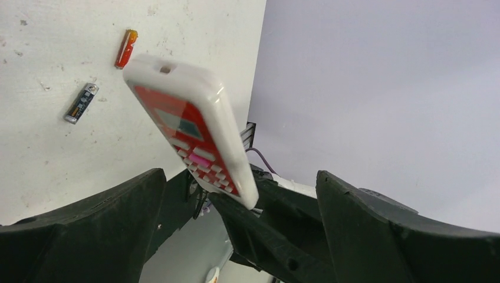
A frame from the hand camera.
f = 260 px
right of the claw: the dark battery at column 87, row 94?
no
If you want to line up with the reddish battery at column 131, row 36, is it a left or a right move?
Left.
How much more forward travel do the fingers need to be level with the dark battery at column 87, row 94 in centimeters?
10.6cm ahead.
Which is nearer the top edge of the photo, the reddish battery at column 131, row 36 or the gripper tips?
The reddish battery at column 131, row 36 is nearer the top of the photo than the gripper tips.
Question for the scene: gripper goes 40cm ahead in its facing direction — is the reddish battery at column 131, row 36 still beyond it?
no
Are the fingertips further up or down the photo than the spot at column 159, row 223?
In the photo, the fingertips appear further up.
